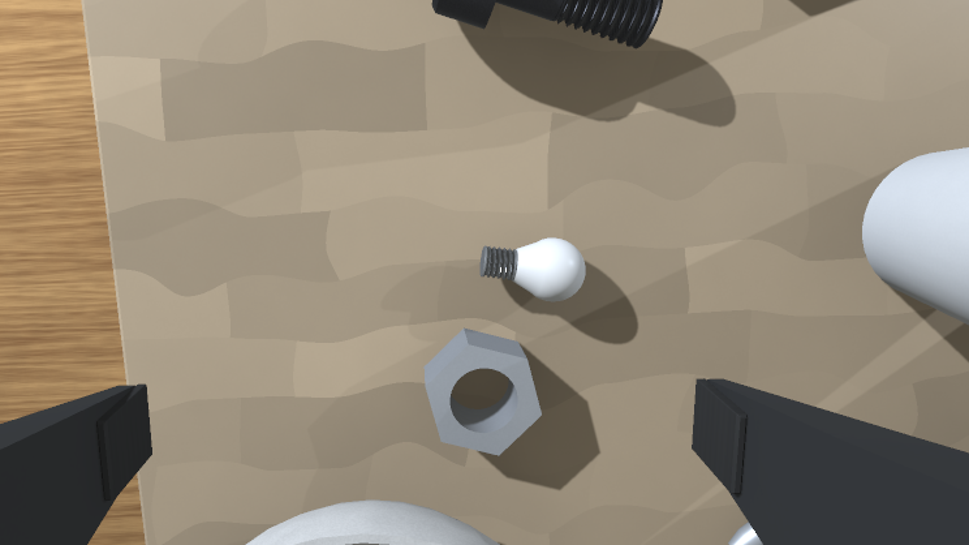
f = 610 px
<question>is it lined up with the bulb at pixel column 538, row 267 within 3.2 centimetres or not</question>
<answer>no</answer>
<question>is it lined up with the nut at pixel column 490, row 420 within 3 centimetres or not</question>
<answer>no</answer>
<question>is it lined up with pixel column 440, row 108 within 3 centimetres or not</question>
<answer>no</answer>
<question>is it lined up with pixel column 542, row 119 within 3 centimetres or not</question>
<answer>no</answer>
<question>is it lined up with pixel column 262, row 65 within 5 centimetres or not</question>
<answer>no</answer>
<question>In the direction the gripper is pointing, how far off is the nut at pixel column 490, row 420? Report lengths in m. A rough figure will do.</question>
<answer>0.10</answer>
